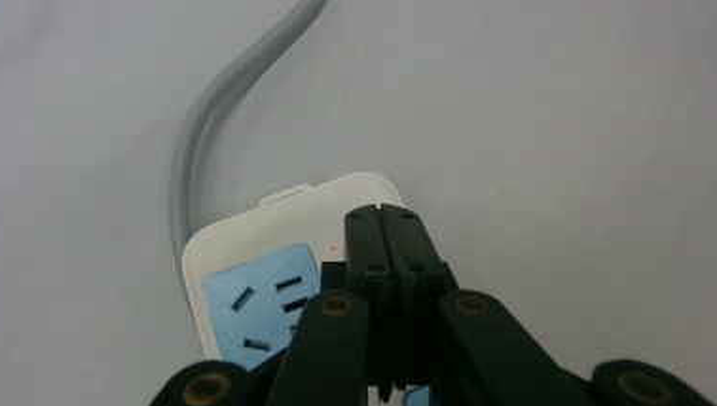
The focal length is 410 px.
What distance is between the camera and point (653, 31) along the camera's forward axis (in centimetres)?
17.7

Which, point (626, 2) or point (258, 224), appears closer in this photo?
point (258, 224)

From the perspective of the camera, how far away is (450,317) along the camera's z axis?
0.069 metres

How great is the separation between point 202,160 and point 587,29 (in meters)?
0.169

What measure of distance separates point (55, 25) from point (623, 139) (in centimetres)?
24.4

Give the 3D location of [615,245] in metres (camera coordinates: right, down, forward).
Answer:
(0.096, 0.016, 0.156)

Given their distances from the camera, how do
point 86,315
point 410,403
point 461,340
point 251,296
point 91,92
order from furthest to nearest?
point 91,92
point 86,315
point 251,296
point 410,403
point 461,340

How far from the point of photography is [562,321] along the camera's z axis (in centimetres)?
15.0

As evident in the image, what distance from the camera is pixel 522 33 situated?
0.177 m

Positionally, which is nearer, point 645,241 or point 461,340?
point 461,340

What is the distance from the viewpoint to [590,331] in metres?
0.149

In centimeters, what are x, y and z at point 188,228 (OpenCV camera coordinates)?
(-6.5, 1.0, 15.6)

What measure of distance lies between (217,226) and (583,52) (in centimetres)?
16.2

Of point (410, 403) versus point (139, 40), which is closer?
point (410, 403)

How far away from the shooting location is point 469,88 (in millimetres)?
171

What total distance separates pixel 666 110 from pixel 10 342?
26.8cm

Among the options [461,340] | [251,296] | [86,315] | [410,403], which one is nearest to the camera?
[461,340]

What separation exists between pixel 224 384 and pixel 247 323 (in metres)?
0.066

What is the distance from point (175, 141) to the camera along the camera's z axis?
164mm

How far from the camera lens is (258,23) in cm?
17.7

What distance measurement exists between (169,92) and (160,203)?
4.8 cm

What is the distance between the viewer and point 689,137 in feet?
0.545

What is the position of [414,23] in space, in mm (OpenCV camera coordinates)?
(24, -76, 178)
